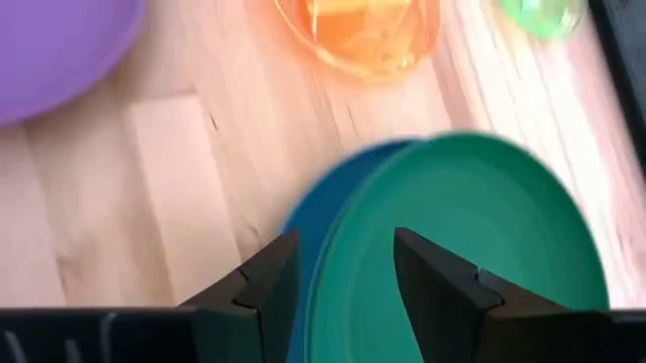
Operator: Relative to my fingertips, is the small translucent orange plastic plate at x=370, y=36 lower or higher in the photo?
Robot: The small translucent orange plastic plate at x=370, y=36 is higher in the photo.
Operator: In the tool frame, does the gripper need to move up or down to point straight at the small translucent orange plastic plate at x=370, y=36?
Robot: Go up.
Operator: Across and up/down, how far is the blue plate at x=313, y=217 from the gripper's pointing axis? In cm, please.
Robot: It's 1.7 centimeters left and 4.3 centimeters down in the gripper's frame.
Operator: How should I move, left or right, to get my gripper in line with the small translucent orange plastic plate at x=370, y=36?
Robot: Confirmed: right.
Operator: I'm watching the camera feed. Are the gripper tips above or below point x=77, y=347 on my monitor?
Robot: In the picture, the gripper tips are above point x=77, y=347.
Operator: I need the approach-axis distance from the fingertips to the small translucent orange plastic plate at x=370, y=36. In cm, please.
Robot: About 20.8 centimeters, forward only.
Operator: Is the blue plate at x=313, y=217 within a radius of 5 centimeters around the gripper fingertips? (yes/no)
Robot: no
